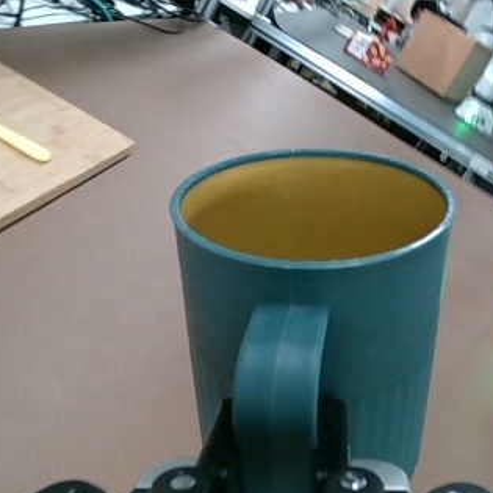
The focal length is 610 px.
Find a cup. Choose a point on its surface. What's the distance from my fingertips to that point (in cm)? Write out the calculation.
Where the fingertips would meet: pixel (281, 434), depth ≈ 16.4 cm
Cup: pixel (277, 327), depth ≈ 12.9 cm
Forward = object depth - fingertip depth = 12.9 - 16.4 = -3.5 cm
Right of the fingertips ≈ 0.1 cm
Down from the fingertips ≈ -3.6 cm
Distance = √(forward² + right² + down²) = √((-3.5)² + 0.1² + (-3.6)²) = 5.0 cm
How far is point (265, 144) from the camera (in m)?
1.076
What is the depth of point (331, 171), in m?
0.196
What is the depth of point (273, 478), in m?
0.127
